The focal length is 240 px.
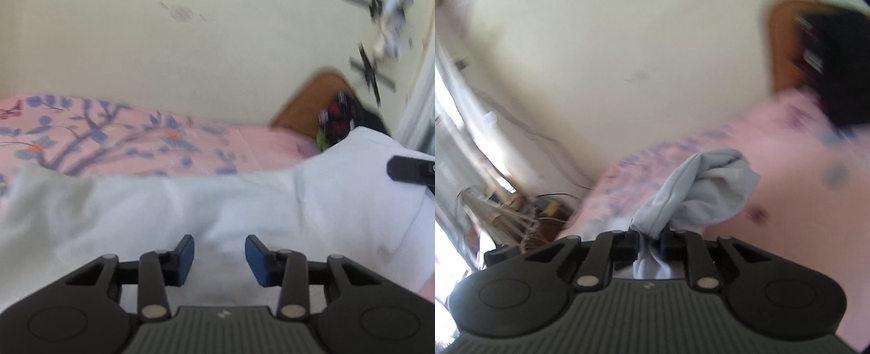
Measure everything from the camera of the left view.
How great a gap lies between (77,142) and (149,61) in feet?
0.70

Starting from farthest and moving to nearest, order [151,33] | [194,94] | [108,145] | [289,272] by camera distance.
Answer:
[194,94] → [151,33] → [108,145] → [289,272]

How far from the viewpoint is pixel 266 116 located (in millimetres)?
520

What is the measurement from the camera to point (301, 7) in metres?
0.38

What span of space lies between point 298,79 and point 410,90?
486mm

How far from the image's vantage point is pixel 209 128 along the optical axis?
45.4 cm

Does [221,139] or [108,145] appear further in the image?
[221,139]

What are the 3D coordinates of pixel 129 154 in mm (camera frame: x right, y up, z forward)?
(-116, 30, 297)

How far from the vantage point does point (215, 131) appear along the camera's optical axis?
449 millimetres

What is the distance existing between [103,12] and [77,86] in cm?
15.2

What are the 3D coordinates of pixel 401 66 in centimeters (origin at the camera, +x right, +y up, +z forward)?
(56.1, 34.6, 50.1)

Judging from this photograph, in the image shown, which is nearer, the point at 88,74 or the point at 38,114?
the point at 38,114

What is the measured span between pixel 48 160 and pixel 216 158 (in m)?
0.24

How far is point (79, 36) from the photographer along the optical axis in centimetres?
33.1

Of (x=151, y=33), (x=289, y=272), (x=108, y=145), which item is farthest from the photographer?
(x=151, y=33)

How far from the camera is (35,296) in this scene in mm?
52

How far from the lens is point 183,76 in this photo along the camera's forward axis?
0.43 meters

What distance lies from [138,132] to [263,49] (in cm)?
29.6

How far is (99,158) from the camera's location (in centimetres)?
26.8

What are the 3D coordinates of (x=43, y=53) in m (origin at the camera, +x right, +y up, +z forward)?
(-0.343, 0.246, 0.321)

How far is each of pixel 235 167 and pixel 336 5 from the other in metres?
0.45

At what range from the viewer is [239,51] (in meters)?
0.42

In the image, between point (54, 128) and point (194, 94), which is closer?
point (54, 128)
